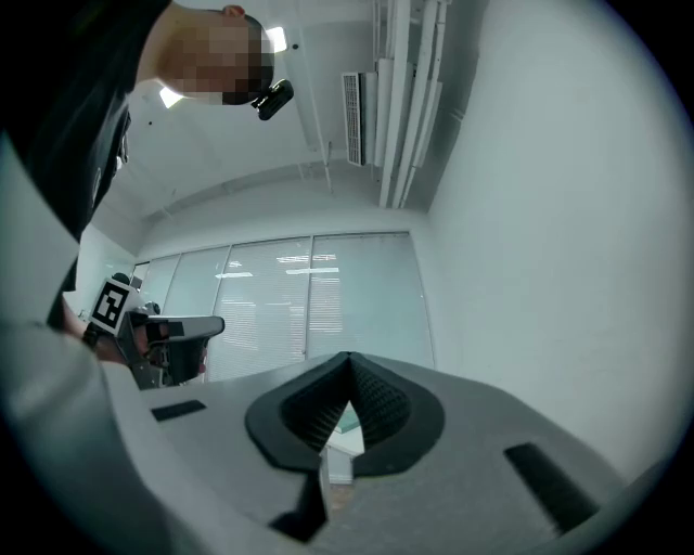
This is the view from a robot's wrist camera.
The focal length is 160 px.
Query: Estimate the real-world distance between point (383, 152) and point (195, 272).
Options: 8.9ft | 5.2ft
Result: 8.9ft
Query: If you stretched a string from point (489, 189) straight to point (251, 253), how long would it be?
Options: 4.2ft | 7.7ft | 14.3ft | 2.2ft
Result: 7.7ft
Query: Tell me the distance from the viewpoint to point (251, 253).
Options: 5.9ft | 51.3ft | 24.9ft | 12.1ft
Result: 5.9ft
